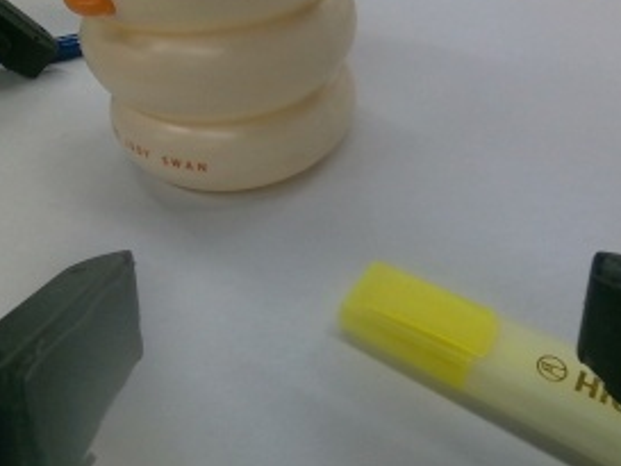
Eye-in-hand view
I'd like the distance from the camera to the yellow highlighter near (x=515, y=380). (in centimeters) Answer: Depth: 12.4 cm.
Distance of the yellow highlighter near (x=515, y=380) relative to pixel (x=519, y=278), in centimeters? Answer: About 4.7 cm.
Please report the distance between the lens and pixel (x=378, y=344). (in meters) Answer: Somewhere near 0.139 m.
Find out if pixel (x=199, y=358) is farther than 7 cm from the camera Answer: yes
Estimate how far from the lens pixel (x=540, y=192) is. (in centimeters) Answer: Depth: 18.9 cm.
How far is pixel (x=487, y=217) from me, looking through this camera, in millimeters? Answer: Approximately 181 mm.
